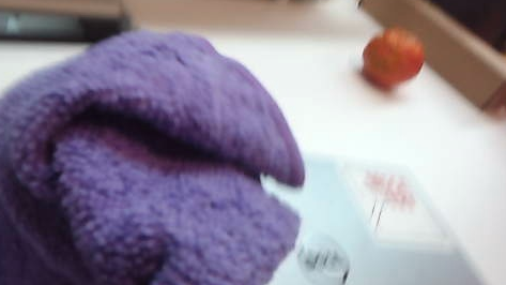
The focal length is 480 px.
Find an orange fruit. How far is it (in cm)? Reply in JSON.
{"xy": [392, 58], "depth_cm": 67.0}
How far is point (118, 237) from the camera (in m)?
0.085
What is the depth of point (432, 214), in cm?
46.8
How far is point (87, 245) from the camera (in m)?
0.085
